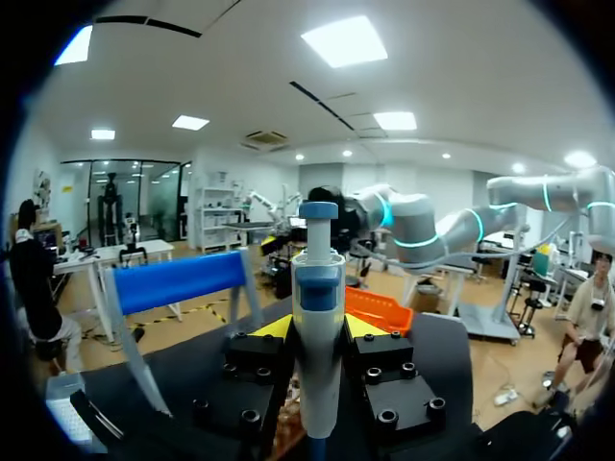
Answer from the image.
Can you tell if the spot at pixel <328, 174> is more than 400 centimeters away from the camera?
Yes

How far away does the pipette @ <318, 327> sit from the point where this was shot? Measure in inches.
3.5 inches

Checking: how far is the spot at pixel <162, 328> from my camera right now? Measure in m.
1.359 meters

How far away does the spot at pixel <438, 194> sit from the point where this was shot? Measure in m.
4.356 meters

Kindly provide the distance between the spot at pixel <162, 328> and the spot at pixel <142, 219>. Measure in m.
4.316 meters

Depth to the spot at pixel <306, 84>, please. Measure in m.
1.911 meters

